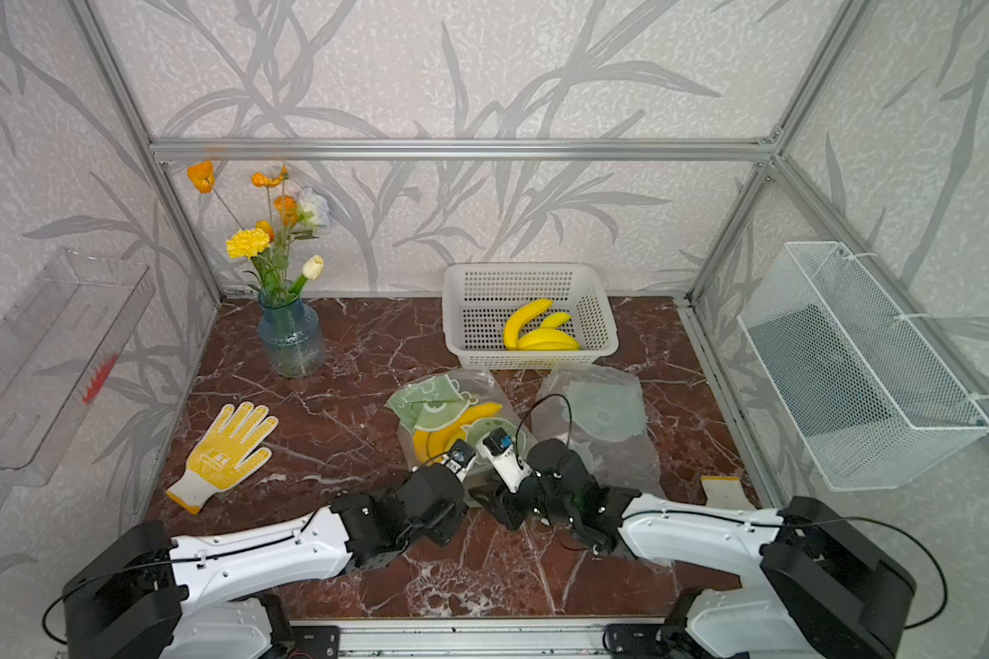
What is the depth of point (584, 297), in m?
1.155
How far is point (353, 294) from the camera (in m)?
1.282
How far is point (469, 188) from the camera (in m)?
1.054
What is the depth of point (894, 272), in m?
0.745
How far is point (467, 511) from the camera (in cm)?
71.8
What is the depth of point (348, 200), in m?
1.072
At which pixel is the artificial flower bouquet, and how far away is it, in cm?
(278, 275), 97.4 cm
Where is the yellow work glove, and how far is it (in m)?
(229, 451), 0.959 m
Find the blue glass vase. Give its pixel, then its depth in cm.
(293, 338), 100.3 cm
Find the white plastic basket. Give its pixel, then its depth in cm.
(481, 297), 120.0 cm
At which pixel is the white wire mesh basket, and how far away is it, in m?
(897, 421), 0.600 m
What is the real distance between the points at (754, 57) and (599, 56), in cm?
26.1
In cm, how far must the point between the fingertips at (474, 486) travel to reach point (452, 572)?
14.2
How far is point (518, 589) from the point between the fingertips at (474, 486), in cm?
17.4
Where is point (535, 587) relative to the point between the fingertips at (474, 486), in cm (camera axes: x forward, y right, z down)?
-3.9, 9.5, 15.1
